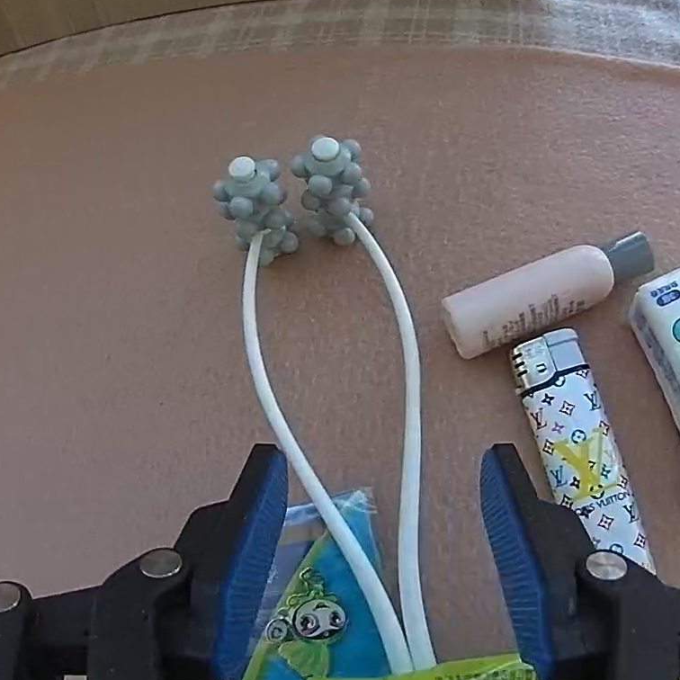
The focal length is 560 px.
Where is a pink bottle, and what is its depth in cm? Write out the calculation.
Position in the image: (525, 297)
Edge pixels: (537, 260), (561, 321)
Size in the image = √((561 - 537)² + (321 - 260)²) = 66 px
Physical size ≈ 2.0 cm
Depth = focal length · physical size / size in the image = 560 · 2.0 / 66 = 17.0 cm
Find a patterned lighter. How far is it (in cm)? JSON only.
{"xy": [577, 435], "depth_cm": 15.1}
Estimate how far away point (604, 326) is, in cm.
17.4
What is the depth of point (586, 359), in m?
0.164
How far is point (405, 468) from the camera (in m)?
0.165
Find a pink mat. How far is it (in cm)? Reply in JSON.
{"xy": [65, 321], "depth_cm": 21.4}
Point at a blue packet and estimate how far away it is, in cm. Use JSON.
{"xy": [314, 599], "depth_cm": 14.7}
